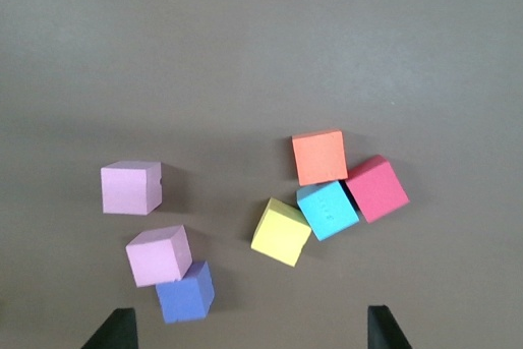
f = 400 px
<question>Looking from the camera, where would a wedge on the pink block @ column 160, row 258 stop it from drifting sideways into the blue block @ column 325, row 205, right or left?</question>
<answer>right</answer>
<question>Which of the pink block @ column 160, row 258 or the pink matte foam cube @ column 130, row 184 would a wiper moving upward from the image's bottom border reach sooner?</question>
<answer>the pink block</answer>
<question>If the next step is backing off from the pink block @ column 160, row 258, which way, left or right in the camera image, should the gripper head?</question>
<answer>right</answer>
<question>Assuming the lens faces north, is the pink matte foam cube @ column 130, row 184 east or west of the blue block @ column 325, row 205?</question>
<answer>west</answer>
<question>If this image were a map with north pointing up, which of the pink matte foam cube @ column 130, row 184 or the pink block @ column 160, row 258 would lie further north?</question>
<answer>the pink matte foam cube</answer>
